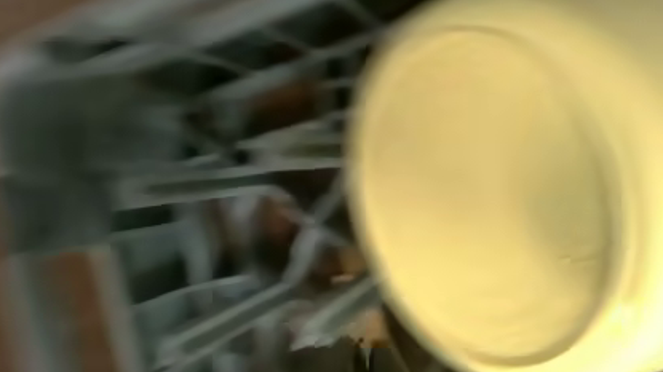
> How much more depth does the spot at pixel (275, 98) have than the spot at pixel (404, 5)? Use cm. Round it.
5 cm behind.
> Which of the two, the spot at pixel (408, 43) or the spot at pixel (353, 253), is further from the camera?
the spot at pixel (353, 253)
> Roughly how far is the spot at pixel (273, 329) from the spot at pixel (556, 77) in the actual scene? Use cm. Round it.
They're about 19 cm apart.
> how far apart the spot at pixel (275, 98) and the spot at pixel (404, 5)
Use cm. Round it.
About 8 cm.
